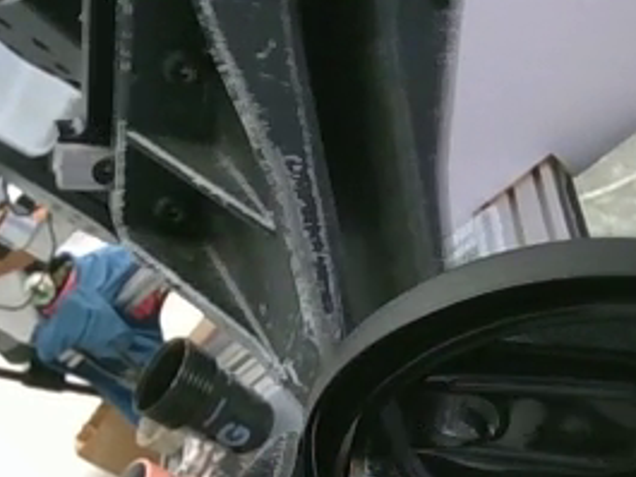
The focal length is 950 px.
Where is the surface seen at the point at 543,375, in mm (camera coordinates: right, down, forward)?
(36, 22, 148)

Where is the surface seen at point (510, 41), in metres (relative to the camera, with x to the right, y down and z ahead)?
(0.160, -0.161, 0.798)

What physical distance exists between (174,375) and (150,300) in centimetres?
54.3

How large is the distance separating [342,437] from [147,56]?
8.9cm

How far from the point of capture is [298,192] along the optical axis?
15.7 cm

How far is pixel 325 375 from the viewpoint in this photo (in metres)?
0.134

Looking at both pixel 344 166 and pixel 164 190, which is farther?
pixel 164 190

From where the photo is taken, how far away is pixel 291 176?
0.158 metres

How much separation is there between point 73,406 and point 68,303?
3.579 feet

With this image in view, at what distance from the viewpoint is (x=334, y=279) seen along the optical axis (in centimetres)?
15.3

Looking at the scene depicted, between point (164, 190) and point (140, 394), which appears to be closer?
point (164, 190)

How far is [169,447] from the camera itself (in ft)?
3.513

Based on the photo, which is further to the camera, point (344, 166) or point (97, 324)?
point (97, 324)

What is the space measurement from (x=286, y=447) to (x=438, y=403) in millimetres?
27

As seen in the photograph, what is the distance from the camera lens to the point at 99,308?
1463 millimetres

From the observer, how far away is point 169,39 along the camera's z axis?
0.187 m

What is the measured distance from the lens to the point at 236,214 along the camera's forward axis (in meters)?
0.178

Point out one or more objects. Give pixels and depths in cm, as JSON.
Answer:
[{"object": "lid", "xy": [630, 420], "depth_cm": 15.2}]
